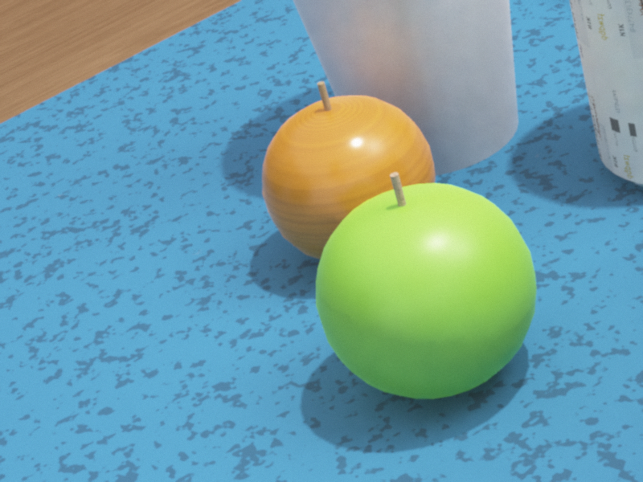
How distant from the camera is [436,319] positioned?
0.435 metres

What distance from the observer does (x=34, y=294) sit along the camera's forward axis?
591mm

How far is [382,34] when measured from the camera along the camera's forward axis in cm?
55.2

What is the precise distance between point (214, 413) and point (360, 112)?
0.370ft

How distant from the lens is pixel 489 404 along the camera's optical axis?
0.462 m

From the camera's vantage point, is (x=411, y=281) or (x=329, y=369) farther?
(x=329, y=369)

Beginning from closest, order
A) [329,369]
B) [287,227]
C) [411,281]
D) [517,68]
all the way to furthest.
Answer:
[411,281] < [329,369] < [287,227] < [517,68]

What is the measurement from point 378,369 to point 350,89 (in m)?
0.159

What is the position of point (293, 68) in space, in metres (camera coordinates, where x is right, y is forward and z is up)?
(-0.013, 0.708, 0.078)

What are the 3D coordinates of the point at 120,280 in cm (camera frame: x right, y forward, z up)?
(-7.5, 58.2, -1.5)

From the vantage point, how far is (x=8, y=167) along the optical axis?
2.285 feet

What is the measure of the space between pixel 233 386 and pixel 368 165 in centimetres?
8.5

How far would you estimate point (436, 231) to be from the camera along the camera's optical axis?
44.0cm

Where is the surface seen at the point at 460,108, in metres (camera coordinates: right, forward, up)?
(0.051, 0.572, 0.049)

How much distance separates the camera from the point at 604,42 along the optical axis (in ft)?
1.678

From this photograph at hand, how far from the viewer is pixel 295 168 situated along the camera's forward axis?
520 mm

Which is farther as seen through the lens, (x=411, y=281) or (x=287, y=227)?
(x=287, y=227)

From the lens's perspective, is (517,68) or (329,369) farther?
(517,68)

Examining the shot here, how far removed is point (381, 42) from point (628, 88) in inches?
3.59

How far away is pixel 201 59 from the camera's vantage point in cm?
74.5

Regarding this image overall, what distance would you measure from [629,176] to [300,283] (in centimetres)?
11.9

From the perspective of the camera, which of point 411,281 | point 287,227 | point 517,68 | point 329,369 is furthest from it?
point 517,68

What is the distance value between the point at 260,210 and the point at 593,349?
0.173m
